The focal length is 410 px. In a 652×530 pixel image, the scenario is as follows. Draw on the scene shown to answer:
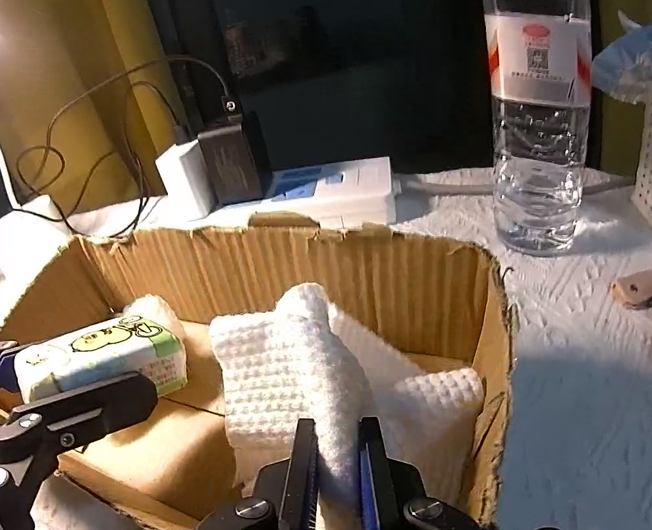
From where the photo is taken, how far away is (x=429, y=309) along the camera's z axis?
0.177 m

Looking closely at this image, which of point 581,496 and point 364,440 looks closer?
point 364,440

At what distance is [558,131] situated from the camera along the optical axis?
19.1cm

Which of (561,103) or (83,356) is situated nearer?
(83,356)

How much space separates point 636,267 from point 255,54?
0.651 meters

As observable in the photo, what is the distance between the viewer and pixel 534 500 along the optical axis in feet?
0.415

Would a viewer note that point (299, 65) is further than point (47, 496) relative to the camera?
Yes

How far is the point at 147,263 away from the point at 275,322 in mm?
131

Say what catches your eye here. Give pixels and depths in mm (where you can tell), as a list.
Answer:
- white power strip (334,196): 302 mm
- clear water bottle (535,85)
- counter (639,459): 123 mm
- open cardboard box (389,280): 178 mm
- white waffle-weave cloth (288,372): 128 mm

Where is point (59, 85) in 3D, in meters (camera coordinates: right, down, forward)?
(-0.342, -0.247, 0.408)

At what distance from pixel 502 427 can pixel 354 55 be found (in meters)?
0.714

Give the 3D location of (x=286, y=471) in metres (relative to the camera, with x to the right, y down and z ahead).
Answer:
(-0.010, 0.049, 0.088)

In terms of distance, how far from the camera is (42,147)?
1.412 ft

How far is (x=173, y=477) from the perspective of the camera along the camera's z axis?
0.537 ft

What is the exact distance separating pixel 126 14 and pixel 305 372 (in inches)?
19.95

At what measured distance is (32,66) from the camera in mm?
371

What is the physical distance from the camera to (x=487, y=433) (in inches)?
4.05

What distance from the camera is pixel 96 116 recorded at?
46.8cm
